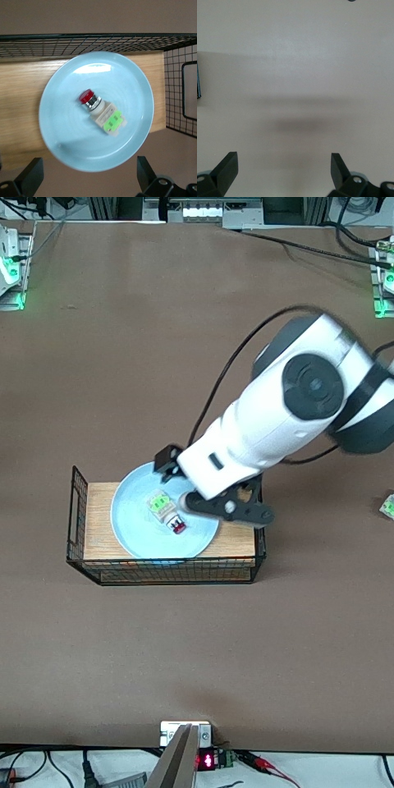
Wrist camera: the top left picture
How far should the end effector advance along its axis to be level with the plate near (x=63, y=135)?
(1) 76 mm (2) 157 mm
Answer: (1)
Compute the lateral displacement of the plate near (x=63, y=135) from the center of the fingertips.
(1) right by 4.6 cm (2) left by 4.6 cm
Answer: (2)
